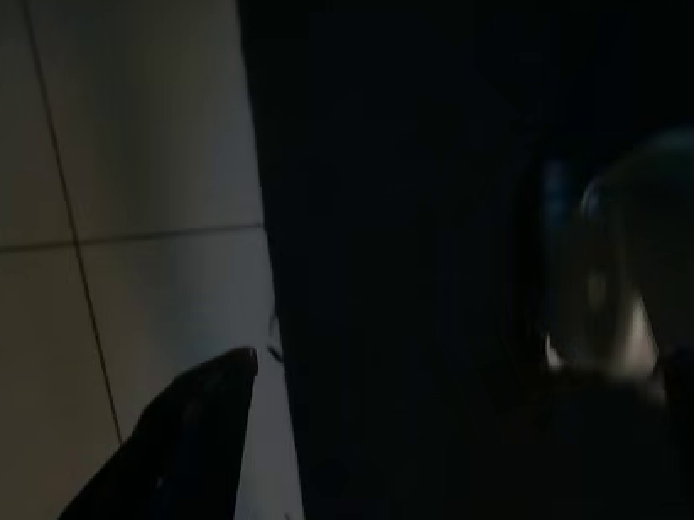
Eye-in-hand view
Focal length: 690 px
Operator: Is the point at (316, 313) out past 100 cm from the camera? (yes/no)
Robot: No.
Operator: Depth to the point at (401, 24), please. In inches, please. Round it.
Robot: About 20 in.
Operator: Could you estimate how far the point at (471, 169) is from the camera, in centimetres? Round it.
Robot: About 52 cm.
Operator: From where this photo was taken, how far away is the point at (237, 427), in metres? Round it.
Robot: About 0.10 m.
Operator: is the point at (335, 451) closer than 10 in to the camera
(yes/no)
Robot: No.
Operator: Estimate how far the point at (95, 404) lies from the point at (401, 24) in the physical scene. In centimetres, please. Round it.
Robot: About 41 cm.
